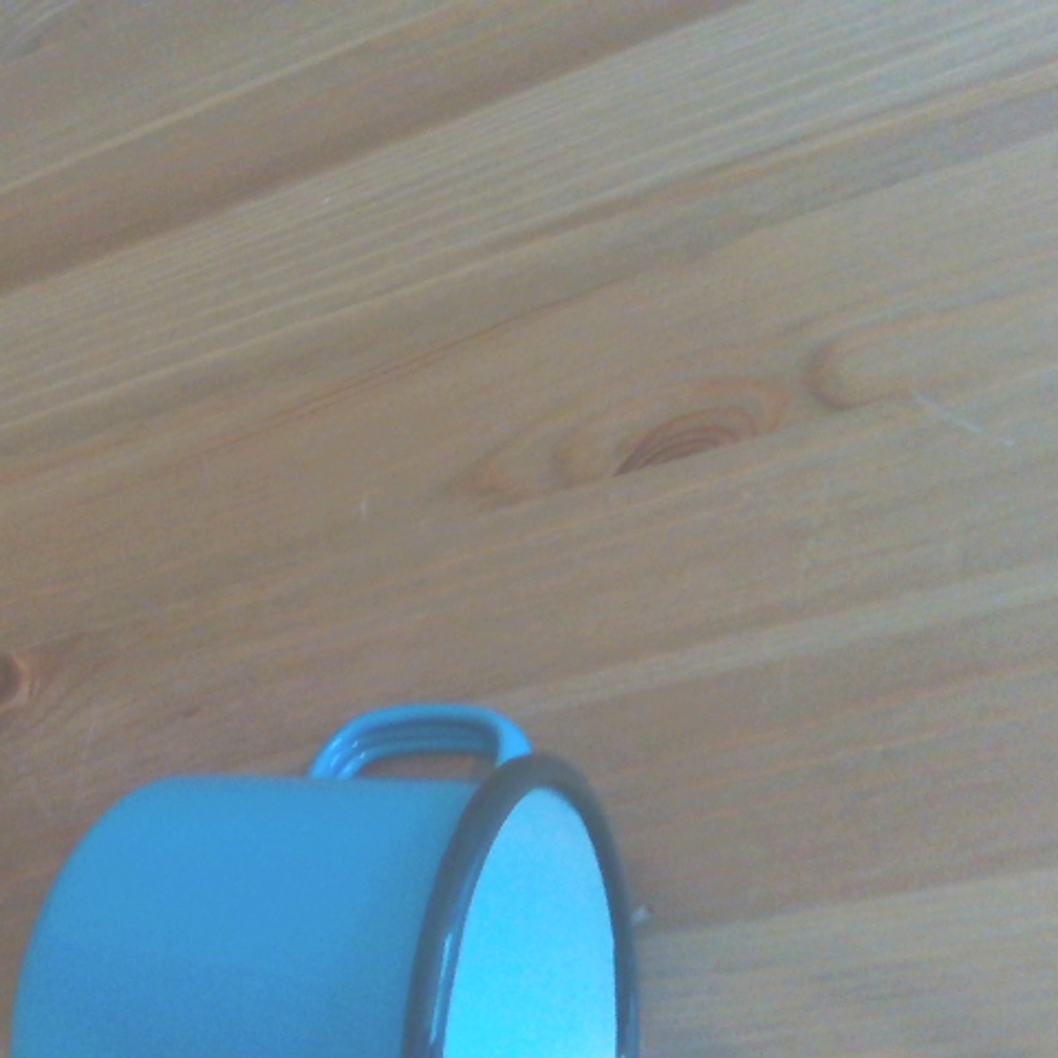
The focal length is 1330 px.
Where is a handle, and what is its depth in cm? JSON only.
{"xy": [408, 728], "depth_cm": 27.9}
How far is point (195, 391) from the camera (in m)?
0.339
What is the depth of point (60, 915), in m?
0.213
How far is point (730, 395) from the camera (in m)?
0.282
